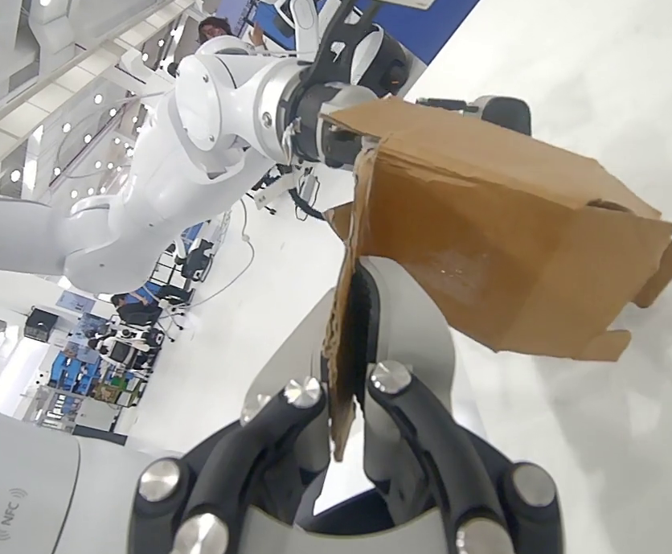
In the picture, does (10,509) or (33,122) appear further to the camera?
(33,122)

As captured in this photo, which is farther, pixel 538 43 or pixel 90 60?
pixel 90 60

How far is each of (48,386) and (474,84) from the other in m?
5.096

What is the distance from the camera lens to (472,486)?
0.208ft

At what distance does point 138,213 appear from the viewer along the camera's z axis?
1.315 feet

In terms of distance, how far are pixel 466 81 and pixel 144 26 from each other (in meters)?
7.437

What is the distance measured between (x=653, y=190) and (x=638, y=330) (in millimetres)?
90

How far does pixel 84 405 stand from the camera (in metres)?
4.161

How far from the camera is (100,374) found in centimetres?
429.5

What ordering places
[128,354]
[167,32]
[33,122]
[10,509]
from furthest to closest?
1. [167,32]
2. [33,122]
3. [128,354]
4. [10,509]

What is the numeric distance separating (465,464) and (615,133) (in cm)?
30.0

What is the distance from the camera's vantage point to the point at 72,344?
4242 millimetres

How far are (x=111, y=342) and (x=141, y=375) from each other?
513mm

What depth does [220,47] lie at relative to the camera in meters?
0.325

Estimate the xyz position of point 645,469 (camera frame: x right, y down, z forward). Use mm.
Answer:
(151, 94, 180)

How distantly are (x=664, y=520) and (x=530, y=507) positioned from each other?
0.172 meters

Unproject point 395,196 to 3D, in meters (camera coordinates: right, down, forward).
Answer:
(0.023, -0.029, 0.139)

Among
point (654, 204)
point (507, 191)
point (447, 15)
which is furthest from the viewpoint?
point (447, 15)

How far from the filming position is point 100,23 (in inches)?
226.12

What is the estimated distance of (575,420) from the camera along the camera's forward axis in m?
0.216

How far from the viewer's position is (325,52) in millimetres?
267

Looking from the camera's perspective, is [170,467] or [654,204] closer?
[170,467]

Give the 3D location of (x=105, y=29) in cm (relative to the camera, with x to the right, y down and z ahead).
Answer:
(-362.9, -394.2, 591.5)
